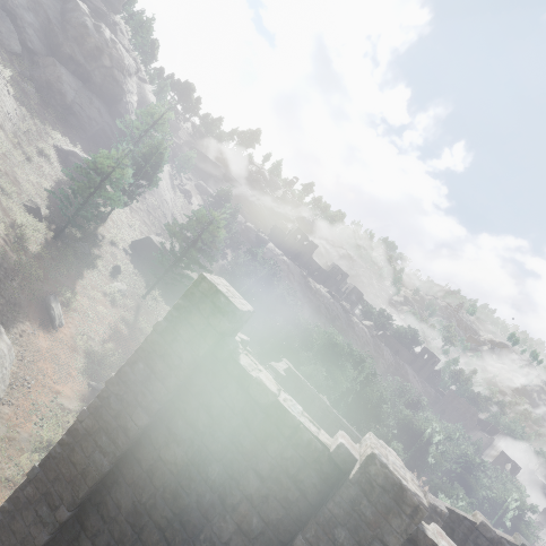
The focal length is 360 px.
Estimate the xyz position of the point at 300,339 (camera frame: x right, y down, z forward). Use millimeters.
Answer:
(3611, 8724, 48581)

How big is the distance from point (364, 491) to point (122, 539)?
5380mm

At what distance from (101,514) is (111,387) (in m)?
2.79

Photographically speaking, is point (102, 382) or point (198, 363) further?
point (102, 382)

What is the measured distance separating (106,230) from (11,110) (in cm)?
1326

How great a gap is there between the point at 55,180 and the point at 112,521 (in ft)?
115

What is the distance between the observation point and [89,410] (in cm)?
834

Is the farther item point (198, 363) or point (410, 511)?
point (198, 363)

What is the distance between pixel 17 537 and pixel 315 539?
259 inches

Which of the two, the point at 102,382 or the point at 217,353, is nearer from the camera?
the point at 217,353

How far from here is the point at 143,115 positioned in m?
48.2

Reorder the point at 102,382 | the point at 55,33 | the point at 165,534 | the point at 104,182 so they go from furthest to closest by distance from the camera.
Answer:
the point at 55,33, the point at 104,182, the point at 102,382, the point at 165,534

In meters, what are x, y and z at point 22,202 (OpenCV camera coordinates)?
(-19.03, -5.38, 27.33)

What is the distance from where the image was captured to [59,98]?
43677 millimetres

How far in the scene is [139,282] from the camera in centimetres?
3678

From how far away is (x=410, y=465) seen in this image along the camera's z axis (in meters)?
54.2

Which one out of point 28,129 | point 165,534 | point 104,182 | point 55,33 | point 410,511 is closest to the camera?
point 410,511

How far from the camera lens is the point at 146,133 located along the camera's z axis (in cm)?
4869

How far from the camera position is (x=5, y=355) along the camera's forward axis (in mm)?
17746

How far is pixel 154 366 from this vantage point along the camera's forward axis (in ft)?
26.7

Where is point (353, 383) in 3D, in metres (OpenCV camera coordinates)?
(9.81, 13.40, 44.95)

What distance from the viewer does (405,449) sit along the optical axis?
56.7 meters

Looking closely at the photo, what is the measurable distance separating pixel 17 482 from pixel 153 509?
11179 millimetres
